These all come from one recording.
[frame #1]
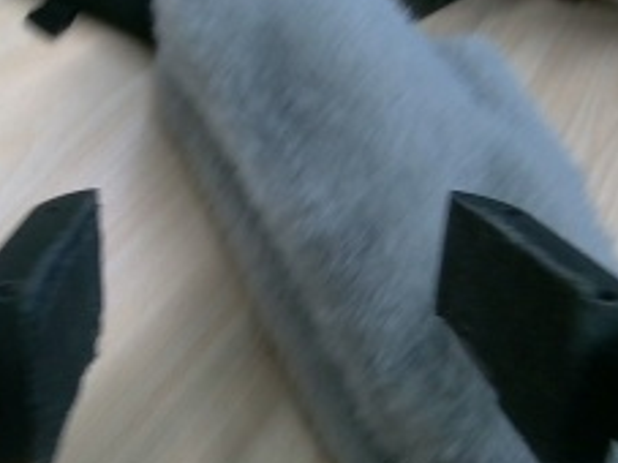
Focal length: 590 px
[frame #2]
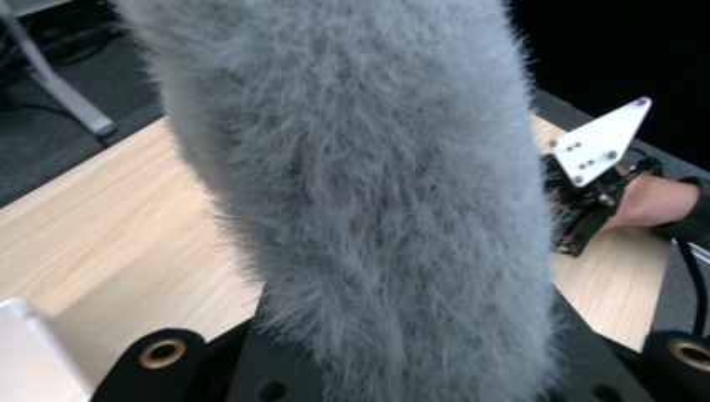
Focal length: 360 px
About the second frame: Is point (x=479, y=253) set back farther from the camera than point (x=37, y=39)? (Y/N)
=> N
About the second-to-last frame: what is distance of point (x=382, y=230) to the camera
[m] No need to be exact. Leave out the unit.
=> 0.15
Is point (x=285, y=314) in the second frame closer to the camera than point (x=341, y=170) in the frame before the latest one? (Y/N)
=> Y
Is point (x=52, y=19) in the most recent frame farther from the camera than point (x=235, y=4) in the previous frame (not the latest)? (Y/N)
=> Y
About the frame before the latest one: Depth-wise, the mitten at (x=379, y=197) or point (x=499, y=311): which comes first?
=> point (x=499, y=311)
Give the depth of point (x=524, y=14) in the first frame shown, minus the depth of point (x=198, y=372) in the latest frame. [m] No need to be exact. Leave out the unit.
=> 0.25
